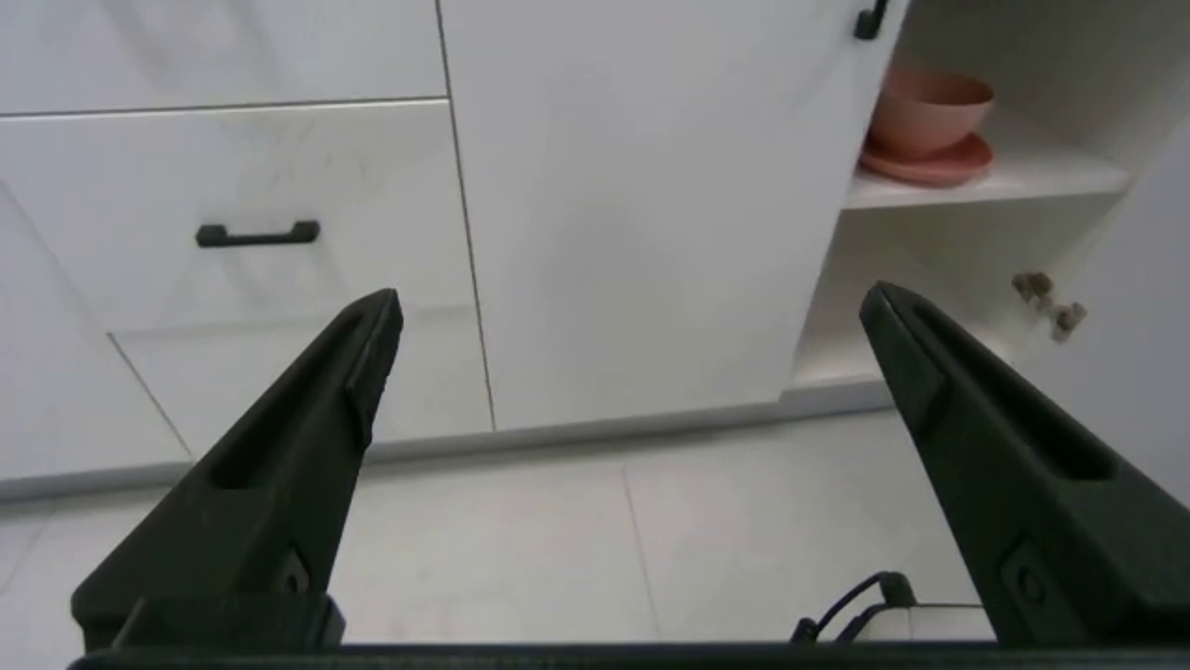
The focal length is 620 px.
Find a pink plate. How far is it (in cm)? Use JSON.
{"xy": [949, 168], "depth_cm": 68.5}
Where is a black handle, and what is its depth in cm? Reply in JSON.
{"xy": [212, 235], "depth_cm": 53.8}
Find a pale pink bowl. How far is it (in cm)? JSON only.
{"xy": [919, 123], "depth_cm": 67.5}
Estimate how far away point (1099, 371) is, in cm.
77.7
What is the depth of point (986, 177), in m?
0.704
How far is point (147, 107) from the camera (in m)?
0.480
